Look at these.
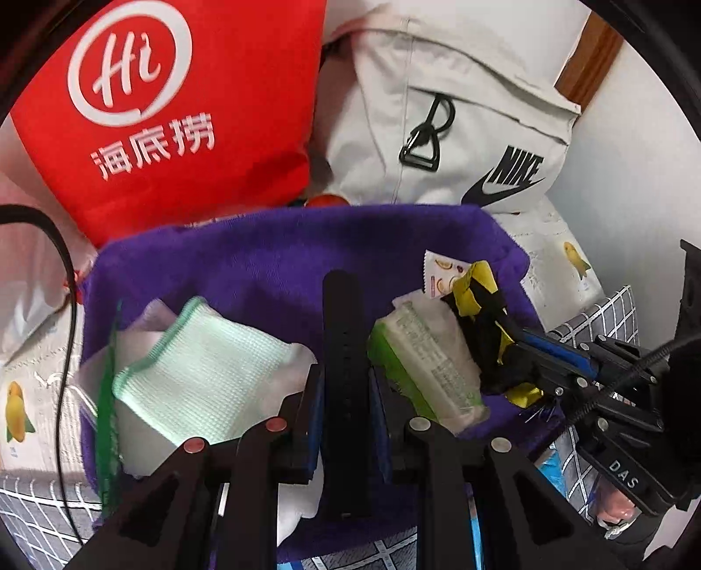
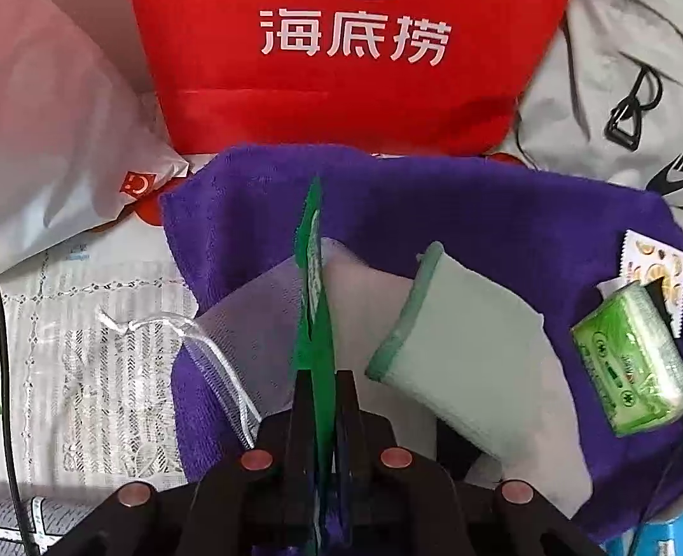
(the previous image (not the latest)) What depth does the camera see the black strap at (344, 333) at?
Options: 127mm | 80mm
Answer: 127mm
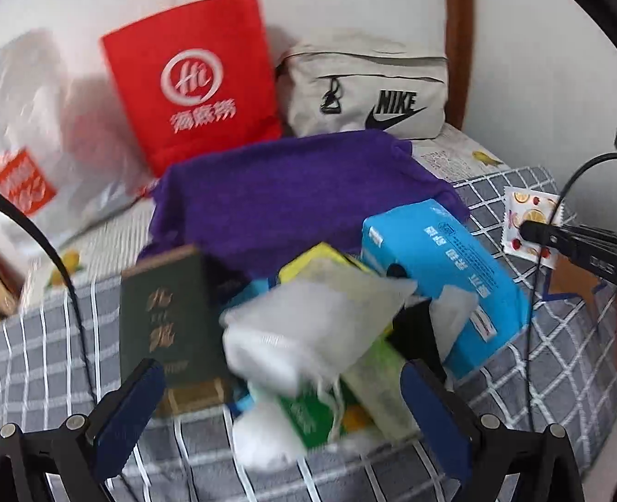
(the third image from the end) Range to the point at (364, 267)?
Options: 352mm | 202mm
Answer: 202mm
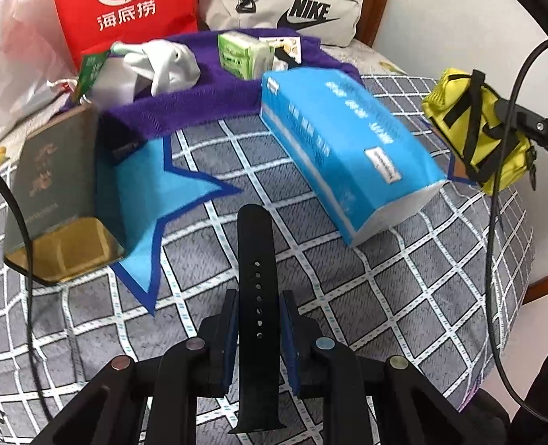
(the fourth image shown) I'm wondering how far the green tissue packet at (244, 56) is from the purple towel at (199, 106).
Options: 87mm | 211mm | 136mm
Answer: 87mm
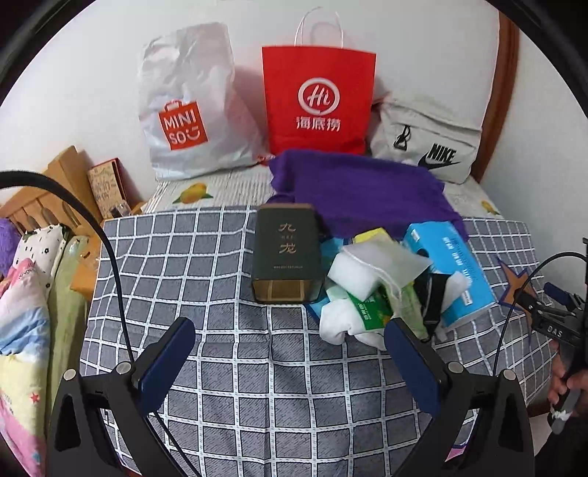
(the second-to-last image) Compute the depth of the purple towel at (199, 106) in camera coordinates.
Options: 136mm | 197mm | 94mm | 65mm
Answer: 197mm
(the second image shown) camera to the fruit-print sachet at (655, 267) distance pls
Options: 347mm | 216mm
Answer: 216mm
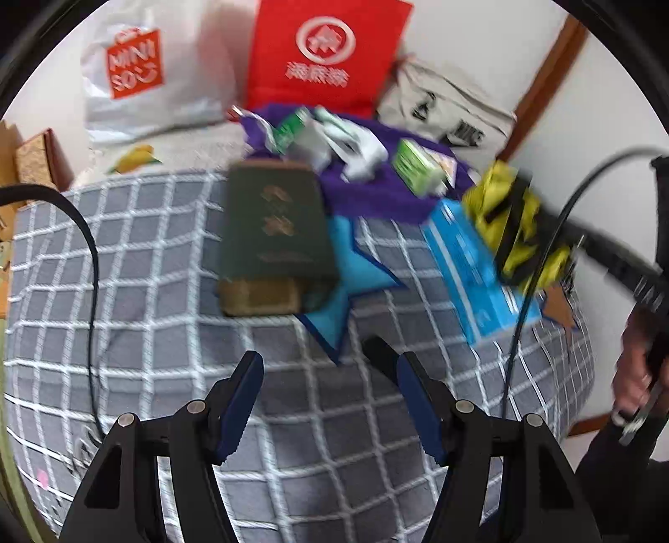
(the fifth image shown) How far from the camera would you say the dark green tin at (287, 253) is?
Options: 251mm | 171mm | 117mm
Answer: 251mm
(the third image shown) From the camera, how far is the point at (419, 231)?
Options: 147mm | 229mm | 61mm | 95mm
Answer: 229mm
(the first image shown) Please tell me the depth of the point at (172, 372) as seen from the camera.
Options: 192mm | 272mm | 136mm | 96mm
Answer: 96mm
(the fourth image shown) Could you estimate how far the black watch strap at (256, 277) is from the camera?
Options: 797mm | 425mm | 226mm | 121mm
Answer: 121mm
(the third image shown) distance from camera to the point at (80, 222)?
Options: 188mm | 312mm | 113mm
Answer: 312mm
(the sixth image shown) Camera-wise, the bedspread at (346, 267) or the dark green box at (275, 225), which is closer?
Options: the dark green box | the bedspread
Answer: the dark green box
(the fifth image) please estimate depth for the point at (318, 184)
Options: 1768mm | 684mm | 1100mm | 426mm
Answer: 426mm
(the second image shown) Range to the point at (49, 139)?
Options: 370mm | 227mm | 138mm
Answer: 138mm
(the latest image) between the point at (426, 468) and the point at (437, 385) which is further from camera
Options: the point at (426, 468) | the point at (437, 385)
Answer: the point at (426, 468)
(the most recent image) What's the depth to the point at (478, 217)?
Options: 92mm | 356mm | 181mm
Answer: 181mm
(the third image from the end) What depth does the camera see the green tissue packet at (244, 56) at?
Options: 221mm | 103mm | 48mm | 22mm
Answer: 221mm
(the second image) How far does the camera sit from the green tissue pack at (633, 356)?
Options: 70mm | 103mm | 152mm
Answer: 152mm
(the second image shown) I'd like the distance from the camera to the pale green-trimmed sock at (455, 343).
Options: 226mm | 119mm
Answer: 119mm
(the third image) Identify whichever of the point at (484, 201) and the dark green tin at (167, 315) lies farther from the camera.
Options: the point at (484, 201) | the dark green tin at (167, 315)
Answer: the point at (484, 201)
